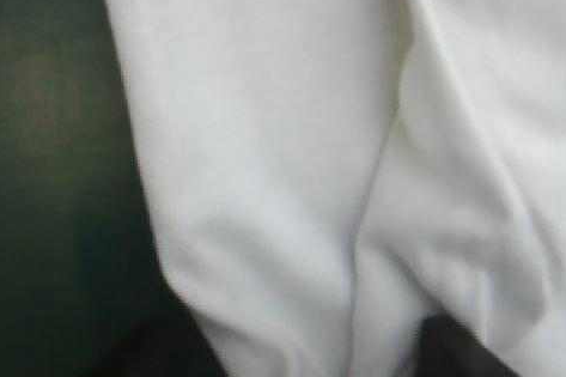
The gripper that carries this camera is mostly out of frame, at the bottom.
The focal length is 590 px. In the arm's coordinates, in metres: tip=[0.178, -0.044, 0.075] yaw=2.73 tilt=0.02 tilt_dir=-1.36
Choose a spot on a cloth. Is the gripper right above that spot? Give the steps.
Cloth: at (389, 138)
Spot straight below the gripper: (305, 359)
Offset right in the image ≈ 0.015 m
Offset up in the image ≈ 0.045 m
Image right, in the arm's axes = (cos(yaw), sin(yaw)) = (cos(2.73), sin(2.73)) = (-0.916, 0.400)
Image up, in the arm's axes = (-sin(yaw), cos(yaw)) = (-0.400, -0.916)
Move = offset right · image right + offset up · image up = 0.015 · (-0.916, 0.400) + 0.045 · (-0.400, -0.916) = (-0.032, -0.035) m
Goal = tip + move = (0.178, -0.044) + (-0.032, -0.035) = (0.146, -0.079) m
Length of the move = √((-0.032)² + (-0.035)²) = 0.047 m
Lined up (within 0.02 m)? 0.047 ≥ 0.02, so no
